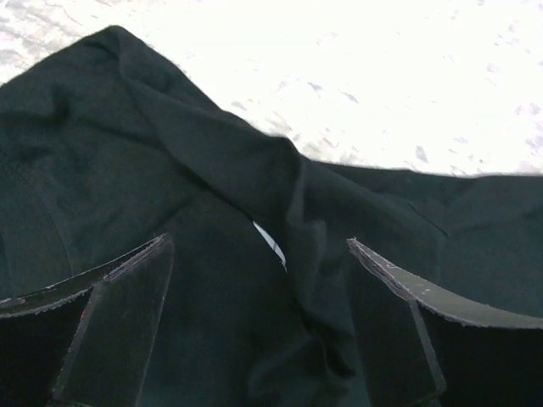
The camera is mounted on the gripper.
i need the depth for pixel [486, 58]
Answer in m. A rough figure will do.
about 0.26 metres
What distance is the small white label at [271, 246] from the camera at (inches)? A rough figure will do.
about 8 inches
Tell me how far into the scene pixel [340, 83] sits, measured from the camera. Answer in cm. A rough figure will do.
about 23 centimetres
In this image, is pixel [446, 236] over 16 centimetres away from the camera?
yes
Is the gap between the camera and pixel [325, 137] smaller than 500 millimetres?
yes
